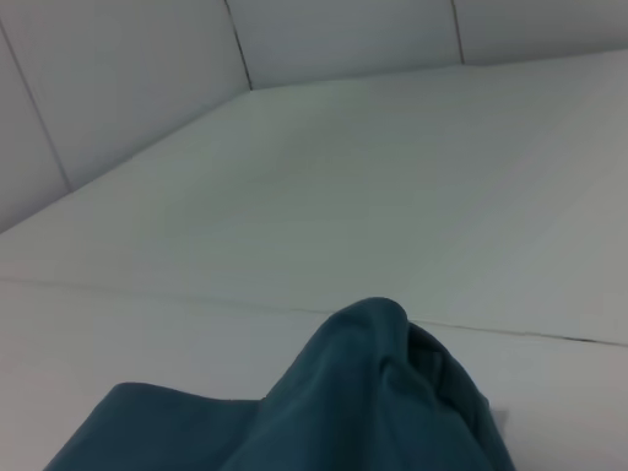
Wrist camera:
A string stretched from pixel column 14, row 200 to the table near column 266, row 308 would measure 52.4 cm.
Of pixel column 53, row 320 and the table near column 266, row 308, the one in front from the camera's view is the table near column 266, row 308.
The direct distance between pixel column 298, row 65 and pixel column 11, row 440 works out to 82.7 cm.
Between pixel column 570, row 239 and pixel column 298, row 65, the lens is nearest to pixel column 570, row 239.
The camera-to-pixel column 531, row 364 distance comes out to 41.3 cm.
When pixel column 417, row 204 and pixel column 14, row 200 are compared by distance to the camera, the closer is pixel column 417, row 204.
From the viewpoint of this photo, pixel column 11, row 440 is 48.3 cm away.
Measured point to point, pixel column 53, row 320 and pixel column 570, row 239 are 42.4 cm apart.
